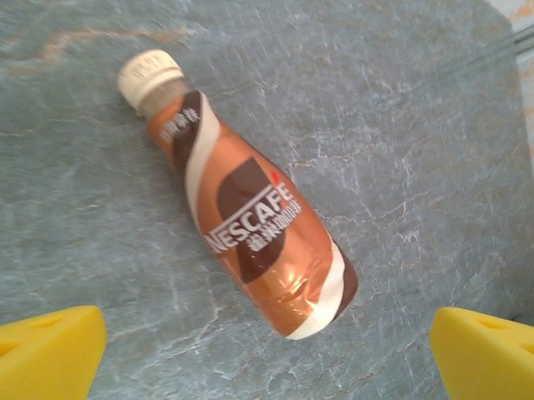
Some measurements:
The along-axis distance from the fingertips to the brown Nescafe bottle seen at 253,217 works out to 7 cm.
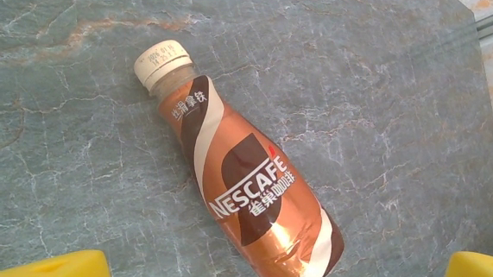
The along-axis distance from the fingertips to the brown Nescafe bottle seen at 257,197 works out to 8 cm.
